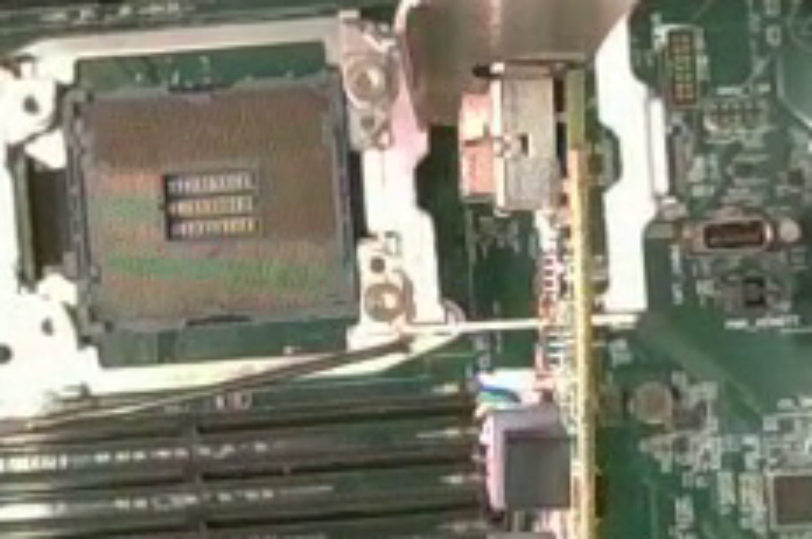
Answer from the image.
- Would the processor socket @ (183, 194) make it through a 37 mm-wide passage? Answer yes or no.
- No.
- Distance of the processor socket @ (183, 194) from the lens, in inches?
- Approximately 11.4 in.
